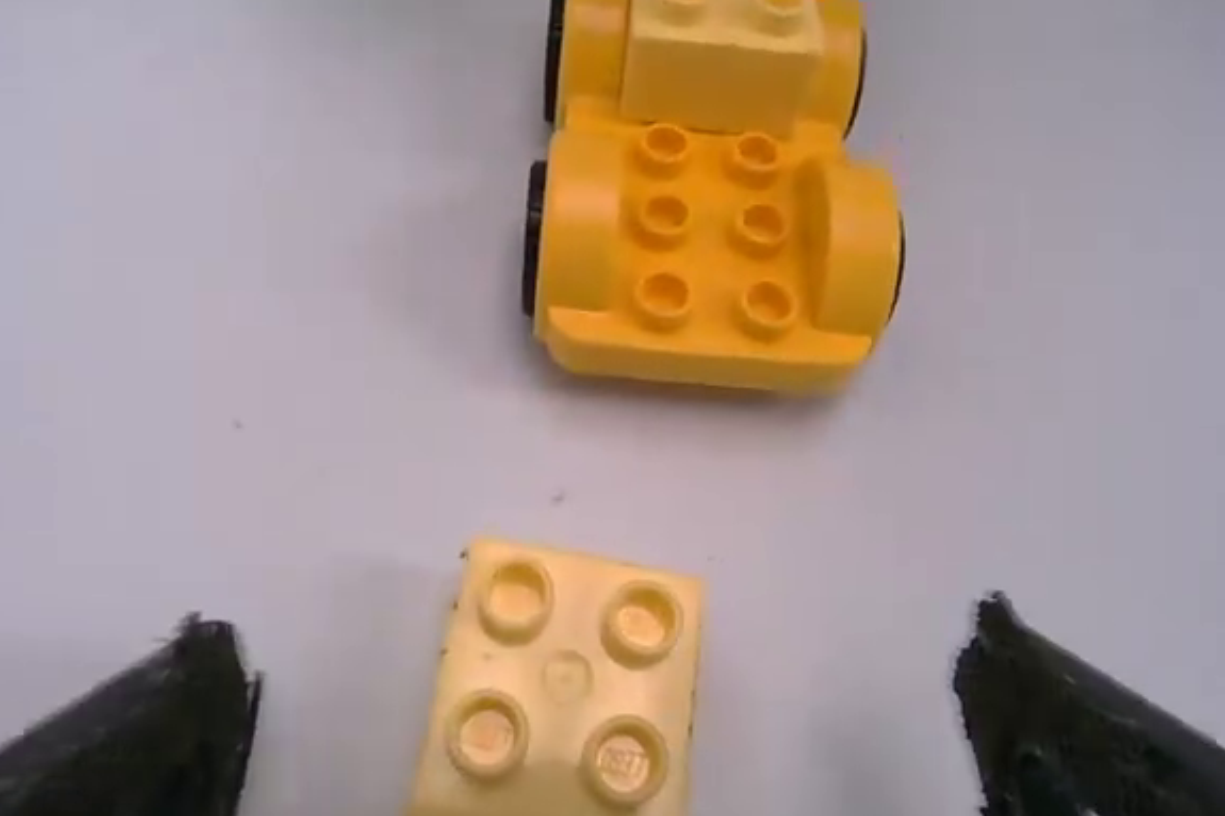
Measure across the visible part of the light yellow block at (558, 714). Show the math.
Real size ≈ 3.1 cm
Endpoints: (433, 704), (690, 725)
Apparent size = √((690 − 433)² + (725 − 704)²) = 258 px
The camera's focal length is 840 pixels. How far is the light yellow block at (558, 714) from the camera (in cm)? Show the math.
Distance = focal length × real size ÷ apparent size = 840 × 3.1 ÷ 258 = 10.1 cm
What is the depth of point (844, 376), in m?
0.134
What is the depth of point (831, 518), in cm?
13.8
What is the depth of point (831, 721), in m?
0.122
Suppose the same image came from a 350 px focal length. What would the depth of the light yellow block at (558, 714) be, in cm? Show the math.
Distance = focal length × real size ÷ apparent size = 350 × 3.1 ÷ 258 = 4.2 cm
